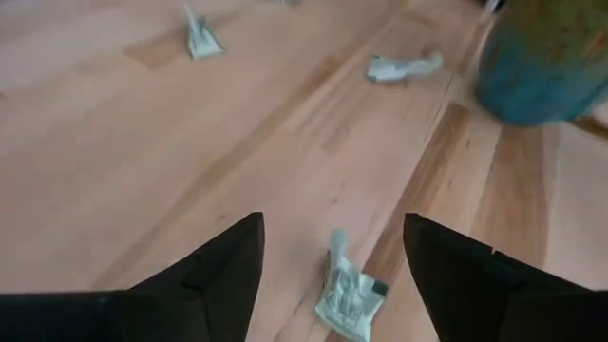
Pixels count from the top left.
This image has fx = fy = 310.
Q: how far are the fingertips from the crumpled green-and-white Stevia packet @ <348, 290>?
About 0.046 meters
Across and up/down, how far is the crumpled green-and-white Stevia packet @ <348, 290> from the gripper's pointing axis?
0.007 meters right, 0.043 meters down
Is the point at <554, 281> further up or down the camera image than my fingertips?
Down
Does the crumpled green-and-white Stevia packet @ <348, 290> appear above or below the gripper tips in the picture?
Below
